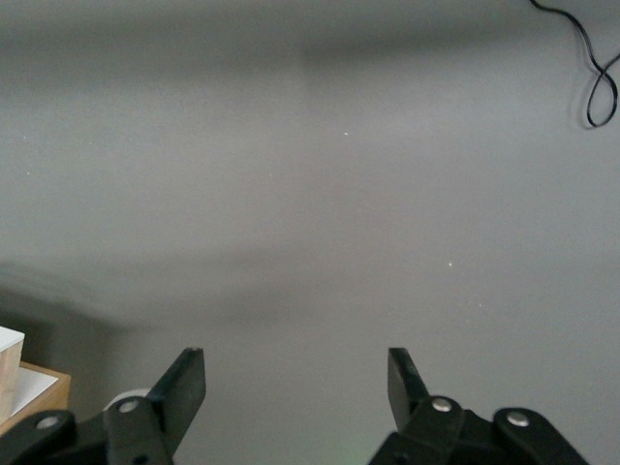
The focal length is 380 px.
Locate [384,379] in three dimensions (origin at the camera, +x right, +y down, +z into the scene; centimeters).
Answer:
(12.2, 24.8, 63.7)

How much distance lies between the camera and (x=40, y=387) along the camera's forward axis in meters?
0.638

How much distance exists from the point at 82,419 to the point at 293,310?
1.547 feet

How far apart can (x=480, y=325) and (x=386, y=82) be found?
40.4 cm

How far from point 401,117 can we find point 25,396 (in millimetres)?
749

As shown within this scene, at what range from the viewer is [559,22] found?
0.494m

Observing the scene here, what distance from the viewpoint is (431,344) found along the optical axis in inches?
24.24

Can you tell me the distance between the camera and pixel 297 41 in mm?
523

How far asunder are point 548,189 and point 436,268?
0.198 meters

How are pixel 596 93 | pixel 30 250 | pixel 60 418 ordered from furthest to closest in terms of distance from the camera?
pixel 30 250 → pixel 596 93 → pixel 60 418

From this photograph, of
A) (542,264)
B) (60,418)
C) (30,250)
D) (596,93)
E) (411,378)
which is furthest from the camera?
(30,250)

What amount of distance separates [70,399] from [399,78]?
0.801m

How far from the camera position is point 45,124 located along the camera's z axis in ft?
1.897

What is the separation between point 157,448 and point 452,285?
1.860 feet

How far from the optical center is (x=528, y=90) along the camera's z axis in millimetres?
516

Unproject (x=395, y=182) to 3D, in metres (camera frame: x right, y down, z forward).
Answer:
(0.124, -0.077, 0.559)

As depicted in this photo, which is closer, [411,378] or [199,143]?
[411,378]

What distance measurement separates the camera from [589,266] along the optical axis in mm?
567

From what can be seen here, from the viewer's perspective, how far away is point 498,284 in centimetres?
58.4

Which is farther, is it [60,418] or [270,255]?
[270,255]

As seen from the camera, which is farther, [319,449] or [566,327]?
[319,449]

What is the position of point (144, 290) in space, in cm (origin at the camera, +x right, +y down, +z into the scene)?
(-28.4, 9.5, 63.2)

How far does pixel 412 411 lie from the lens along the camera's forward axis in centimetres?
11.4
